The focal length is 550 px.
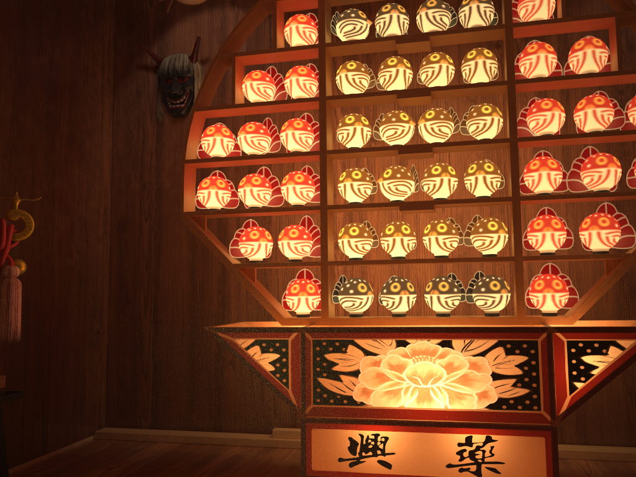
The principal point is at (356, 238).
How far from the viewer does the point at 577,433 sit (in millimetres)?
2487

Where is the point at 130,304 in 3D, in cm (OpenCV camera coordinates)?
(-123, 36, 298)

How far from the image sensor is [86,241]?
2852 mm

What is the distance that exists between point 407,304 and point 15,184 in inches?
70.6

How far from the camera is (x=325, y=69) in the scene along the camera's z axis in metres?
2.21

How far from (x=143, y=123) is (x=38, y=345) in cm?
128

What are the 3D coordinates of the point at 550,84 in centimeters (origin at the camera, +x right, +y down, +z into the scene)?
(73, -58, 206)

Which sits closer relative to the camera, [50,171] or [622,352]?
[622,352]

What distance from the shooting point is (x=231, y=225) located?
2.90 meters

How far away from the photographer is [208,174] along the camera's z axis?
2.96m

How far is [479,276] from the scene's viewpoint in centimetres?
213

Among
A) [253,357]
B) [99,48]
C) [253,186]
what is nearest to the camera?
[253,357]

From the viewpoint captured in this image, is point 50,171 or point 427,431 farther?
point 50,171

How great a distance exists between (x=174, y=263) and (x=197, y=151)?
816 millimetres

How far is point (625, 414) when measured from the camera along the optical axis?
2453 mm

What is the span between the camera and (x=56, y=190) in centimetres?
265

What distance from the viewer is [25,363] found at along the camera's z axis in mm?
2435

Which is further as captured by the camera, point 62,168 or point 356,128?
point 62,168

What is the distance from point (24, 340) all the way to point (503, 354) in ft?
6.73

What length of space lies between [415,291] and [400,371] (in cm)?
32

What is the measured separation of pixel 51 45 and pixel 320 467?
2.31m

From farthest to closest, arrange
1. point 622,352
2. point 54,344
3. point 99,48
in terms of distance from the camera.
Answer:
point 99,48
point 54,344
point 622,352

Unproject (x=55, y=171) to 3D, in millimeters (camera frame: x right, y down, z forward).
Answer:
(-1454, -326, 2653)
